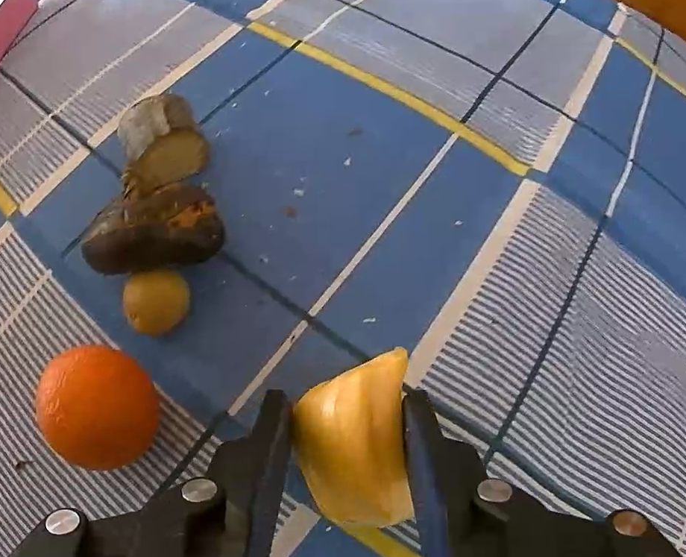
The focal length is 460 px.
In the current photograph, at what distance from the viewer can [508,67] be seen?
0.704 ft

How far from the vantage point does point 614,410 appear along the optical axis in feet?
0.483

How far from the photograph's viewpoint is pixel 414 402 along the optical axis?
0.111 m

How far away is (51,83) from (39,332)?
14.7 cm

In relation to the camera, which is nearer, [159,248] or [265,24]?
[159,248]

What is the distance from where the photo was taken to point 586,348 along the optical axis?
0.515 ft

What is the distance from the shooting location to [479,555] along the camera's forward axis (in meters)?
0.066

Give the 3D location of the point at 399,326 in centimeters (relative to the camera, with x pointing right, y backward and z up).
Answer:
(2.0, -15.9, -1.7)

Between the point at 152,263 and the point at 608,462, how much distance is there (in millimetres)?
175

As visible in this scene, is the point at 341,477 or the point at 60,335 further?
the point at 60,335

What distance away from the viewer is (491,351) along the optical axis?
0.155m

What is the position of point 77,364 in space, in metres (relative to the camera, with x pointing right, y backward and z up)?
(-0.076, -0.115, -0.025)

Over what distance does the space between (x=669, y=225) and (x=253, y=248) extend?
0.192m

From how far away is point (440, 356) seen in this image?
15.4 centimetres

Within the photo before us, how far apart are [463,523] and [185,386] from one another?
0.106m

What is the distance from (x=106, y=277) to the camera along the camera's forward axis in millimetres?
160

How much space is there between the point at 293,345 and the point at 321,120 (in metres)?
0.101

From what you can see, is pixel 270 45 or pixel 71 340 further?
pixel 270 45

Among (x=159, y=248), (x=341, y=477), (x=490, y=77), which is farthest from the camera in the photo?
(x=490, y=77)

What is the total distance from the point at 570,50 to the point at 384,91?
129 mm

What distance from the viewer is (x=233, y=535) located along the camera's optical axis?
68mm

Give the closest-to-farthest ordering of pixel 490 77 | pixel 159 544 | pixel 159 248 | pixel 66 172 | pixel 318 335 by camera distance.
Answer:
pixel 159 544 → pixel 159 248 → pixel 318 335 → pixel 66 172 → pixel 490 77

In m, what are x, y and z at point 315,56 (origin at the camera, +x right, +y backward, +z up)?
(-0.014, -0.211, 0.112)
